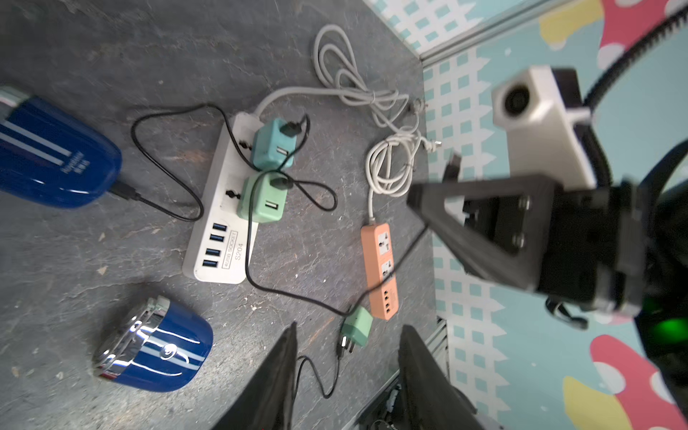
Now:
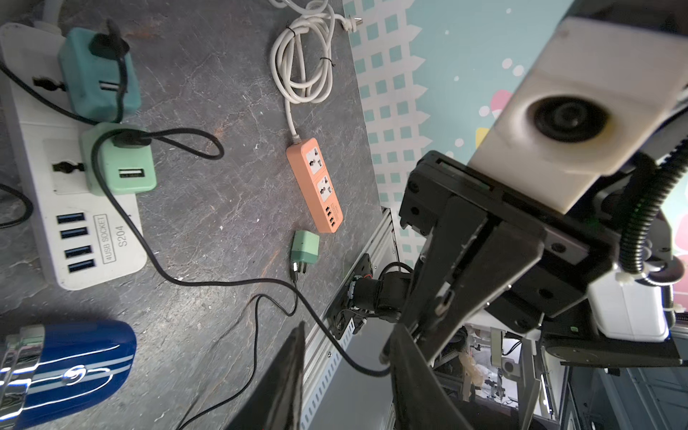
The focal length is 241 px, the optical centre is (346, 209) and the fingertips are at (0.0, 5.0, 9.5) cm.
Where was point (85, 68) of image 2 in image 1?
[274, 138]
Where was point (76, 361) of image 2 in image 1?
[174, 340]
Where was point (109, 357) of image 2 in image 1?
[191, 349]
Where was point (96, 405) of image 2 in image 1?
[160, 393]
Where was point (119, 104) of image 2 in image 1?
[284, 161]
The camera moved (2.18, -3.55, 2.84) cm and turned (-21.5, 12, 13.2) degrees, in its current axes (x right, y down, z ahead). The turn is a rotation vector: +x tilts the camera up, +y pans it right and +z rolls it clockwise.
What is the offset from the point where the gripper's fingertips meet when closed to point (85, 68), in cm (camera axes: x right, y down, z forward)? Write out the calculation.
In image 1: (274, 138)
Lens distortion: small
Corrected for the turn = (274, 138) rotated by (21.5, -12, -13.2) degrees = (159, 40)
Shift in x = 159 - 85 = 74 px
Pixels from centre = 159 - 346 = -187 px
Depth = (focal length × move right - pixels from centre × move ahead) / shift = (241 × 2.18 - (-187) × 2.84) / 74 = (525.38 - (-531.08)) / 74 = 1056.46 / 74 = 14.3 cm
Right of the camera ≈ -15.6 cm
Down from the camera ≈ -7.8 cm
Offset = (right, down, depth) - fingertips = (-15.6, -7.8, 14.3) - (0.0, 5.0, 9.5) = (-15.6, -12.8, 4.8) cm
Between the fingers? no
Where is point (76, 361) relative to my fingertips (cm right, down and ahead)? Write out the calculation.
In image 1: (174, 340)
Lens distortion: small
Corrected for the turn = (174, 340) rotated by (21.5, -12, -13.2) degrees = (148, 291)
Shift in x = 148 - 76 = 72 px
Pixels from centre = 148 - 346 = -198 px
Depth = (focal length × move right - pixels from centre × move ahead) / shift = (241 × 2.18 - (-198) × 2.84) / 72 = (525.38 - (-562.32)) / 72 = 1087.7 / 72 = 15.1 cm
Right of the camera ≈ -17.1 cm
Down from the camera ≈ 9.0 cm
Offset = (right, down, depth) - fingertips = (-17.1, 9.0, 15.1) - (0.0, 5.0, 9.5) = (-17.1, 4.0, 5.6) cm
Between the fingers? no
